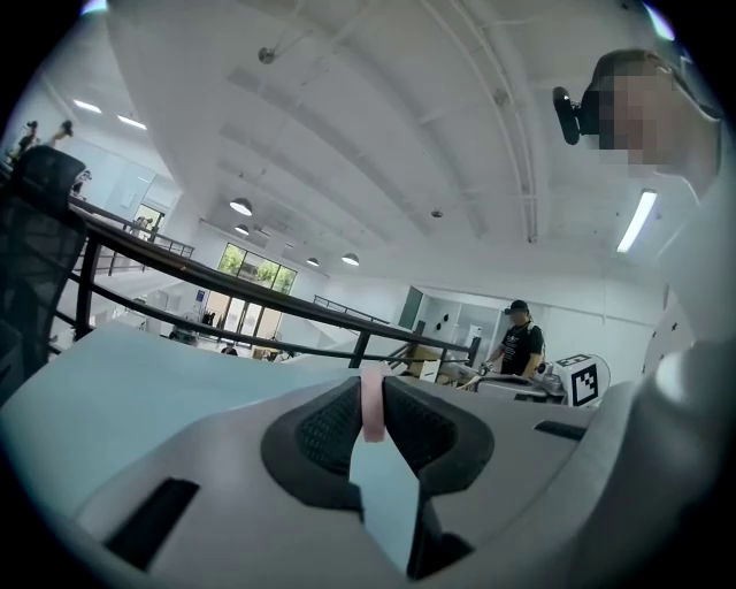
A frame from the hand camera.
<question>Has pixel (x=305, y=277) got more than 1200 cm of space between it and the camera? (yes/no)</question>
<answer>no</answer>
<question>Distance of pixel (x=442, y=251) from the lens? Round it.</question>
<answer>Maybe 444 cm.</answer>
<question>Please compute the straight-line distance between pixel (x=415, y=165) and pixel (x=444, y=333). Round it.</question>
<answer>Around 480 cm.</answer>
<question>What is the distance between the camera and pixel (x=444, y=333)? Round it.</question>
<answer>Estimated at 536 cm.</answer>
